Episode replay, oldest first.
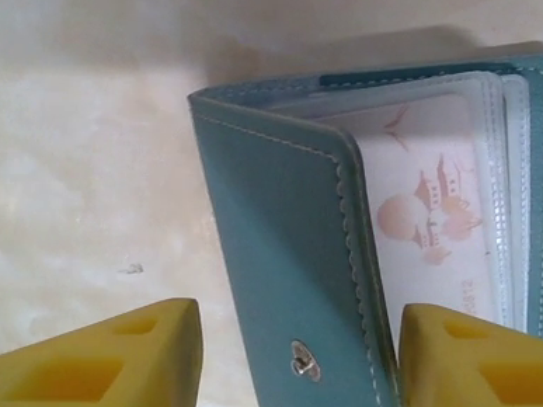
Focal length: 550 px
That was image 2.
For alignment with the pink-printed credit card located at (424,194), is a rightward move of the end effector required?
yes
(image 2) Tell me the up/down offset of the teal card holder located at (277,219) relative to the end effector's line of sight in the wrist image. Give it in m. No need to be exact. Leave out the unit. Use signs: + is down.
-0.01
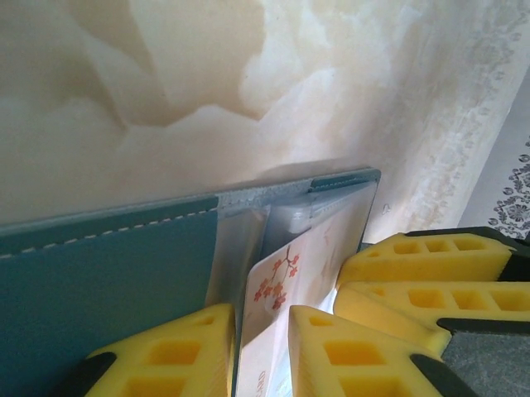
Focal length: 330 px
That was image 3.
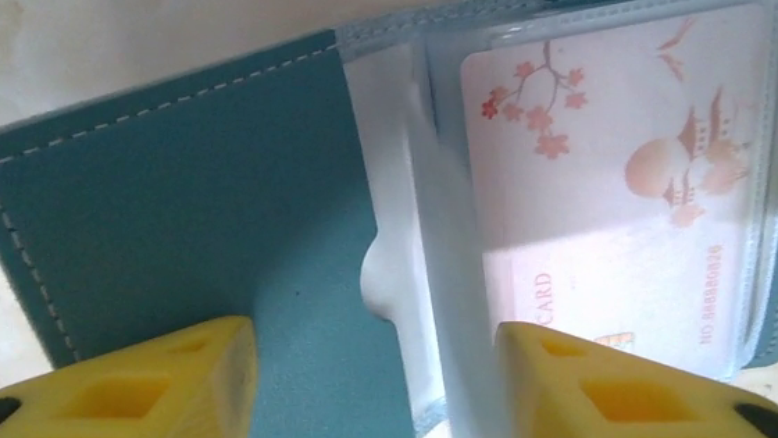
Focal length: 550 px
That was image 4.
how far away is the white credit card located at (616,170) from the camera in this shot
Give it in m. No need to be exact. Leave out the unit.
0.11
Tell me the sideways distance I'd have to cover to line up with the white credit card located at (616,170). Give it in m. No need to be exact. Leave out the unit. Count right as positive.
0.05
